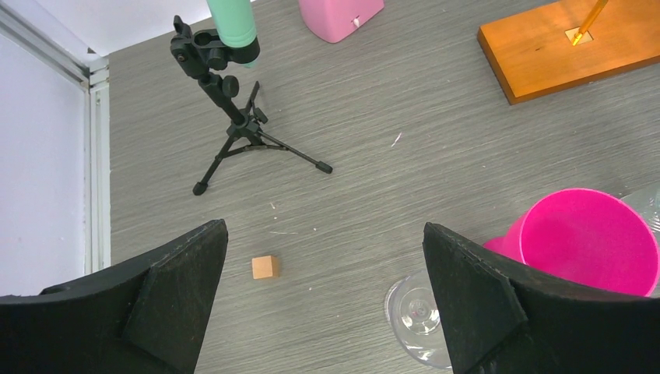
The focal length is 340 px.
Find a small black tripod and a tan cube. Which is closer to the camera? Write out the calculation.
Small black tripod: at (200, 52), depth ~ 28.9 cm
Tan cube: at (265, 264), depth ~ 39.9 cm
Comparison: 28.9 < 39.9
Answer: small black tripod
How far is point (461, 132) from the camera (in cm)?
43.6
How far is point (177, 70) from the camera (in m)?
0.556
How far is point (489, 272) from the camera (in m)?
0.088
